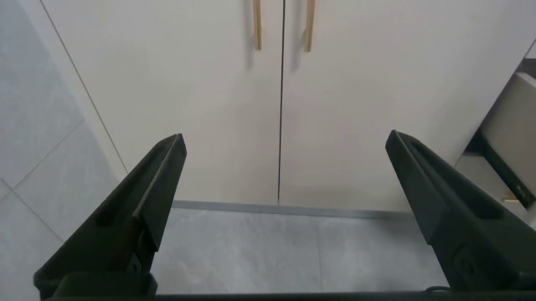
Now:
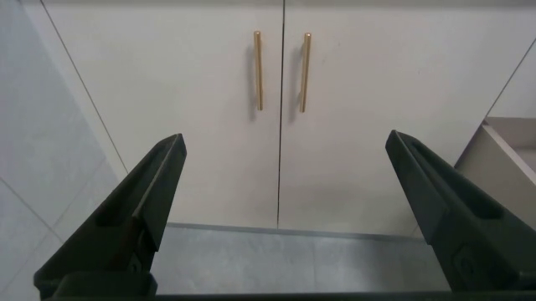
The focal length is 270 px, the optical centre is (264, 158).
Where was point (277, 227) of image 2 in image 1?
[278, 203]
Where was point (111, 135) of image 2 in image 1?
[91, 91]
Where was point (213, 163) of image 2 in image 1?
[206, 124]
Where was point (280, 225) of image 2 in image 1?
[281, 201]
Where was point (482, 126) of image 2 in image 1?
[516, 75]
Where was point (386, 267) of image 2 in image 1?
[398, 250]
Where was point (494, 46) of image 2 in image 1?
out of view
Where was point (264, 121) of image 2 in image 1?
[263, 69]
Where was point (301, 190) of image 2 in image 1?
[305, 157]
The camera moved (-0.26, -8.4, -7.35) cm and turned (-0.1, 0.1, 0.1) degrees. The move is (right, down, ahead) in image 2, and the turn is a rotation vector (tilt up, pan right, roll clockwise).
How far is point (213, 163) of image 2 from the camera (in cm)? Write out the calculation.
Same point in image 1: (206, 124)
Lens distortion: small
With the camera's turn undone = (206, 124) rotated by (0.1, -0.1, -0.1) degrees = (205, 124)
Disparity in y = 124 - 163 = -39 px
Pixels from centre = 124 - 158 = -34 px
Depth = (focal length * move down - pixels from centre * move ahead) / disparity = (270 * (-8.4) - (-34) * (-7.35)) / (-39) = (-2268 - 249.9) / (-39) = -2517.9 / (-39) = 64.6 cm
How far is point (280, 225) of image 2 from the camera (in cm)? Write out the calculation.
Same point in image 1: (281, 201)
Lens distortion: small
With the camera's turn undone = (281, 201) rotated by (0.1, -0.1, -0.1) degrees = (281, 200)
Disparity in y = 200 - 225 = -25 px
Pixels from centre = 200 - 158 = 42 px
Depth = (focal length * move down - pixels from centre * move ahead) / disparity = (270 * (-8.4) - 42 * (-7.35)) / (-25) = (-2268 - (-308.7)) / (-25) = -1959.3 / (-25) = 78.4 cm
